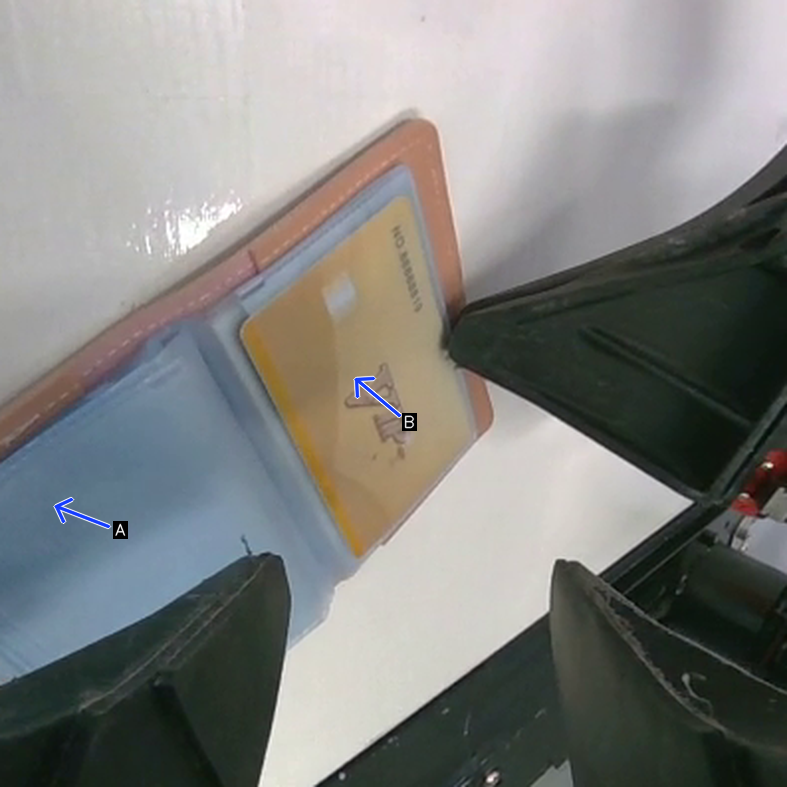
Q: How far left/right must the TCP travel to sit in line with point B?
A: The horizontal offset in the image from the tool tip to point B is 17mm to the left.
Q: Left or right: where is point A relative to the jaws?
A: Point A lies to the gripper's left.
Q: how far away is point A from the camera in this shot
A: Along the camera's viewing axis, point A is 150mm out.
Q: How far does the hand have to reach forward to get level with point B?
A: Looking down the gripper's axis, the fingertips are behind point B by 63mm.
